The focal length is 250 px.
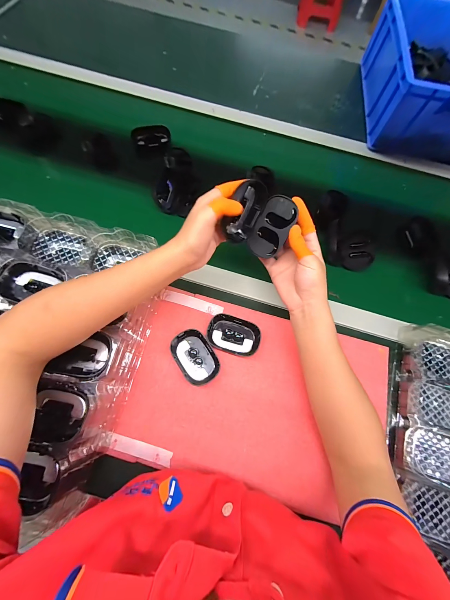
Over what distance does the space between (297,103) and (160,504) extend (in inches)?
33.70

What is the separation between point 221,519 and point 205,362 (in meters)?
0.201

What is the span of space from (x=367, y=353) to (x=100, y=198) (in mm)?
660

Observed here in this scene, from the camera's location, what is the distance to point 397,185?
630 mm

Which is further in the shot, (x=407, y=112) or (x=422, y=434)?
(x=407, y=112)

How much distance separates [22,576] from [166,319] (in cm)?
31.0

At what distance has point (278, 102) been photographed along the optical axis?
64.6 cm

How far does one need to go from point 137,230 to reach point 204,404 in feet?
1.546

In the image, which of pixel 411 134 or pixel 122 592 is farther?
pixel 411 134

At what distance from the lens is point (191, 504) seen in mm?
247

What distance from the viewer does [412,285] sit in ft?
1.741

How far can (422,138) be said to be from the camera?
0.560 m

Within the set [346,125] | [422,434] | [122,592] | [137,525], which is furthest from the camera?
[346,125]

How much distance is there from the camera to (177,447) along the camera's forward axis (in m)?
0.365

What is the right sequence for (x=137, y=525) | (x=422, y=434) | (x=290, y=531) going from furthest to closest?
(x=422, y=434) → (x=290, y=531) → (x=137, y=525)

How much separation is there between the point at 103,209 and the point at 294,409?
60.1 centimetres

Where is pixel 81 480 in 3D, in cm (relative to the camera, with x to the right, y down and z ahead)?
(-17.9, 22.5, 30.7)

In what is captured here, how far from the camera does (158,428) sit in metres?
0.373

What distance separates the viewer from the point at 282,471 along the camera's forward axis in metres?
0.361

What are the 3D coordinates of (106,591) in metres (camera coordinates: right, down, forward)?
(-0.081, 0.199, 0.169)

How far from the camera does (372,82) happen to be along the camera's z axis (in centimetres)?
65.6

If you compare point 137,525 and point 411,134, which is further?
point 411,134

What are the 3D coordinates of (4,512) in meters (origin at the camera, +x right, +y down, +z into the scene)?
(-0.164, 0.157, 0.183)
